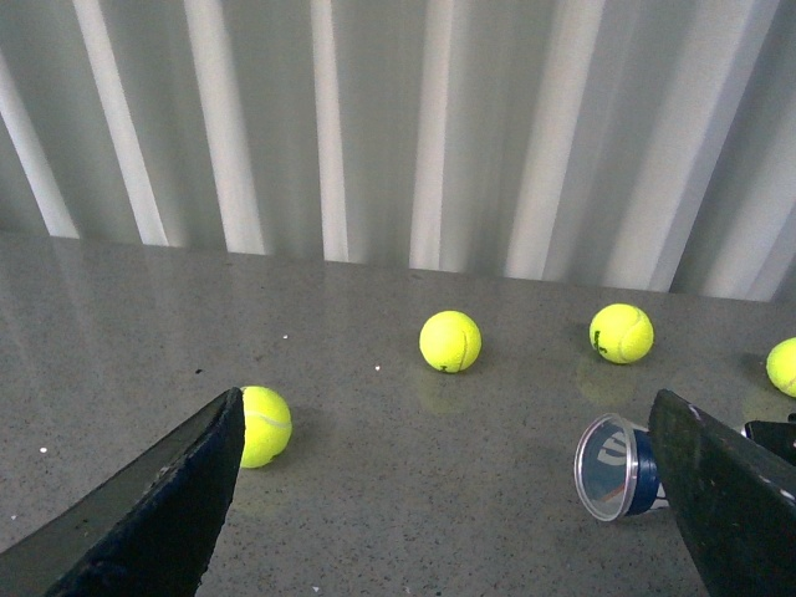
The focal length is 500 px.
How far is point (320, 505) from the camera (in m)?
0.40
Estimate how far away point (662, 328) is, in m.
0.66
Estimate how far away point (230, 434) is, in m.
0.09
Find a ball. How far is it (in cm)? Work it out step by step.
Position in the image: (449, 335)
Endpoints: (419, 342), (480, 342)
Size in pixels = 480 − 419 = 61 px
Actual size ≈ 6.6 cm
Depth = focal length × actual size ÷ size in pixels = 500 × 6.6 ÷ 61 = 54.1 cm
